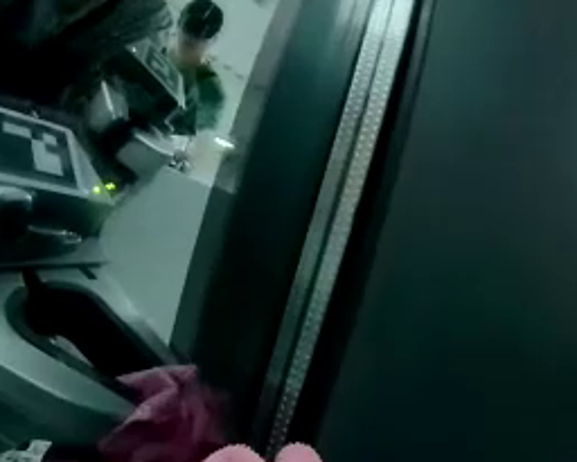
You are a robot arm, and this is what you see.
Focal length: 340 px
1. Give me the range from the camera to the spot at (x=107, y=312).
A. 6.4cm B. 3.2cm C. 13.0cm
C
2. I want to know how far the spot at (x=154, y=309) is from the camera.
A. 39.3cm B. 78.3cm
B
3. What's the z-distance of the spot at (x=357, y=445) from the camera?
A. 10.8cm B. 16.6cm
A
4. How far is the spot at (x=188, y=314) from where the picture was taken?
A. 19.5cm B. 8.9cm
A
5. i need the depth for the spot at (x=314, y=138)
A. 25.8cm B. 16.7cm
B
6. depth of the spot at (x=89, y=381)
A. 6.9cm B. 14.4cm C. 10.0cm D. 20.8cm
C
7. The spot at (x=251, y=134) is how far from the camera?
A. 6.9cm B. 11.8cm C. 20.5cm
C
